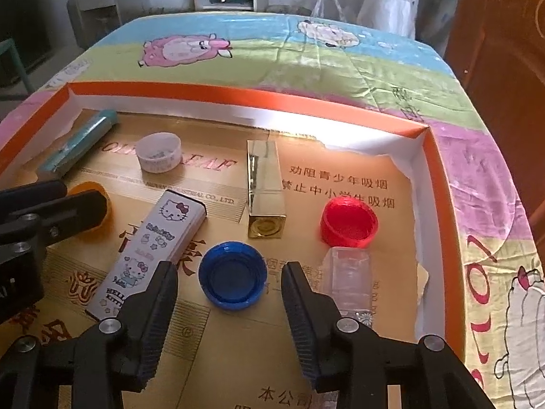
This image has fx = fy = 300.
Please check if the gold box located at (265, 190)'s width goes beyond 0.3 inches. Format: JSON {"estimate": true}
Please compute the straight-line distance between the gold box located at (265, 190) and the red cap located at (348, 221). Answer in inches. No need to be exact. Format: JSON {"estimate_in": 2}
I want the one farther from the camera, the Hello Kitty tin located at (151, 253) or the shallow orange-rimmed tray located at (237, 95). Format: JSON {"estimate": "shallow orange-rimmed tray"}
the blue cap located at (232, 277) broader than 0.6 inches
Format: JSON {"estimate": true}
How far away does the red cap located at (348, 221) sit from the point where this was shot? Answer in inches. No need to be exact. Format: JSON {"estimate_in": 6}
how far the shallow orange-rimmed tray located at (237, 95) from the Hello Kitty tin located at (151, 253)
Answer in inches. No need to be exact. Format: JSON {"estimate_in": 5}
